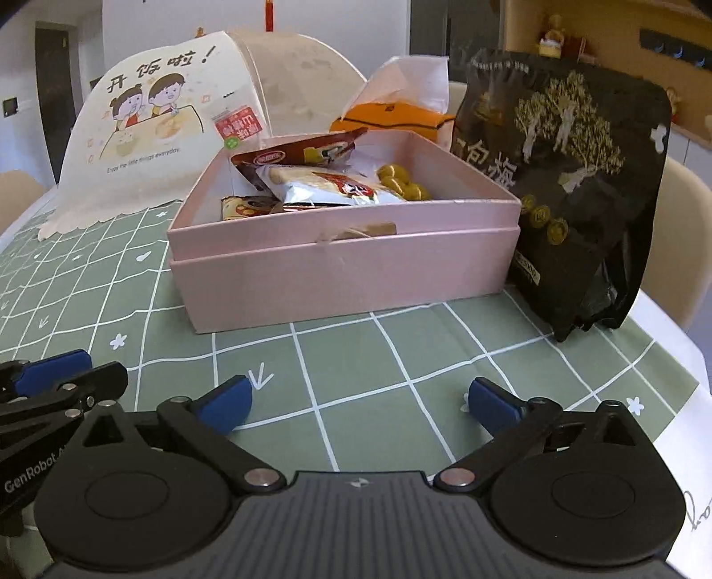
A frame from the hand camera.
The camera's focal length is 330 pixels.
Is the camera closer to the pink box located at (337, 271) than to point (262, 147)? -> Yes
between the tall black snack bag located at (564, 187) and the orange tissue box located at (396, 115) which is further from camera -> Probably the orange tissue box.
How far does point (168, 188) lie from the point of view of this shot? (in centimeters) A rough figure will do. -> 34 centimeters.
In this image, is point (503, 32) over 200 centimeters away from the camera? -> No
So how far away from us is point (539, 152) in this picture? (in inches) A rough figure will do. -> The depth is 7 inches.
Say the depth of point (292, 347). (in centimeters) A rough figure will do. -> Point (292, 347) sits about 18 centimeters away.
